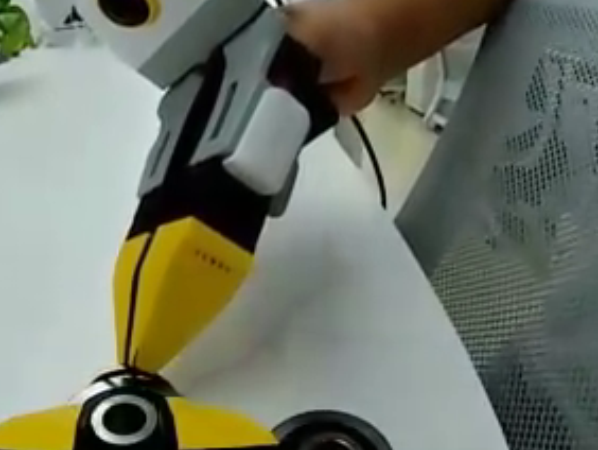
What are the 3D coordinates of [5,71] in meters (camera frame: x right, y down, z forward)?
(-0.761, -0.421, 0.958)

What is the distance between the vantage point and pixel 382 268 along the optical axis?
9.89 inches

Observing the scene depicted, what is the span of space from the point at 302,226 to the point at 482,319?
127 mm

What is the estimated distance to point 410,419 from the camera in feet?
0.511

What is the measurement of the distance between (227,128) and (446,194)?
19.2 cm

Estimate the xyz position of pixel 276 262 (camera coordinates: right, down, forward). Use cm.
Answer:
(-1.2, 2.0, 24.6)

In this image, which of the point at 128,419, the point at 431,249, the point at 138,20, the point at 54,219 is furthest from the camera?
the point at 431,249

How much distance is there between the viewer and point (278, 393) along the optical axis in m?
0.161

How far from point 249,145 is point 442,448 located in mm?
126

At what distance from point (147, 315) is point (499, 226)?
20.2 centimetres

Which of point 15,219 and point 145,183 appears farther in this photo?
point 15,219

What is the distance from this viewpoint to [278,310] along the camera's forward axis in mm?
207

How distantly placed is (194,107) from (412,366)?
0.465 ft

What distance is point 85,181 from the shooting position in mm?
316

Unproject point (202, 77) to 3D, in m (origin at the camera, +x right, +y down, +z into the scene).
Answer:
(-0.038, -0.062, 0.178)

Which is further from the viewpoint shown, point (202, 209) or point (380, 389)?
point (380, 389)

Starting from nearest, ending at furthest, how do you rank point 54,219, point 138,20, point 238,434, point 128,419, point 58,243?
point 238,434, point 128,419, point 138,20, point 58,243, point 54,219

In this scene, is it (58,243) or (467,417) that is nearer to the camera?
(467,417)

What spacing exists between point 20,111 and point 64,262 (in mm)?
438

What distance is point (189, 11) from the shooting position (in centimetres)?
15.3

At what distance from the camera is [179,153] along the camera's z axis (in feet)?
0.549

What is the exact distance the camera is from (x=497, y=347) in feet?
0.687

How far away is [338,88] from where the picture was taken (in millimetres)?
223
